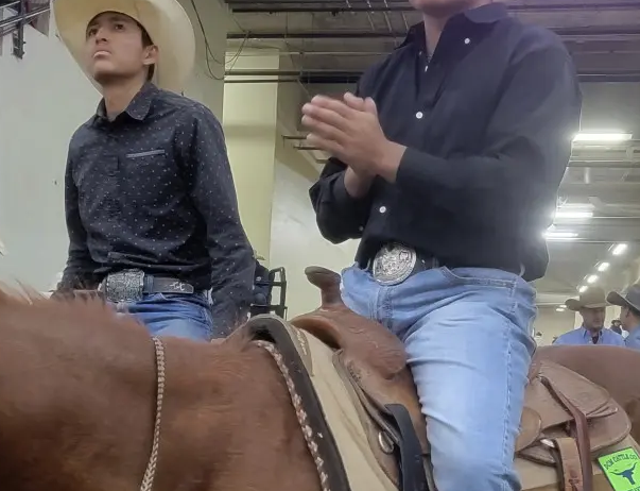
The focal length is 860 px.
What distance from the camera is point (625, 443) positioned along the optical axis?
2.16 metres

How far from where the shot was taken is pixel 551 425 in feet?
6.61

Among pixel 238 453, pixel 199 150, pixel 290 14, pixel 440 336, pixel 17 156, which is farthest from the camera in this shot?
pixel 290 14

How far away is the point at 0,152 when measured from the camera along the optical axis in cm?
677

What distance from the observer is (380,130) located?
1794 mm

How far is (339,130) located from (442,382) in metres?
0.55

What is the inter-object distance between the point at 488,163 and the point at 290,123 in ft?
41.1

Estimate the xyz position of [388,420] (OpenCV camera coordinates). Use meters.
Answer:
(0.14, 0.35, 1.73)

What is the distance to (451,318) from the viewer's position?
1.90m

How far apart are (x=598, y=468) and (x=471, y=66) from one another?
3.21ft

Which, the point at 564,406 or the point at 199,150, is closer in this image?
the point at 564,406

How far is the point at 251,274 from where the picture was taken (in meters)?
2.51

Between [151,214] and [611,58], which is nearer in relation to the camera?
[151,214]

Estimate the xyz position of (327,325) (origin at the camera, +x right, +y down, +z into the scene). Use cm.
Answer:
(1, 17, 188)

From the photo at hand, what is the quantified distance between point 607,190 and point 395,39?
32.2 ft

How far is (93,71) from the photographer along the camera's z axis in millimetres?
2617

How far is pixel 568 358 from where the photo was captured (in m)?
2.54

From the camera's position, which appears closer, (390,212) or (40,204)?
(390,212)

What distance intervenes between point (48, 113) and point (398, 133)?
598 centimetres

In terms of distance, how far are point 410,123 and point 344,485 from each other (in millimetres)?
941

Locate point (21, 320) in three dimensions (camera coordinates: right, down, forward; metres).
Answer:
(-0.51, 0.13, 1.42)

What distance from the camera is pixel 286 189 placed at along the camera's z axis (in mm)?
14355

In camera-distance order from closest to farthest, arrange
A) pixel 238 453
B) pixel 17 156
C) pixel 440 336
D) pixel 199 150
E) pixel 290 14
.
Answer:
pixel 238 453 < pixel 440 336 < pixel 199 150 < pixel 17 156 < pixel 290 14
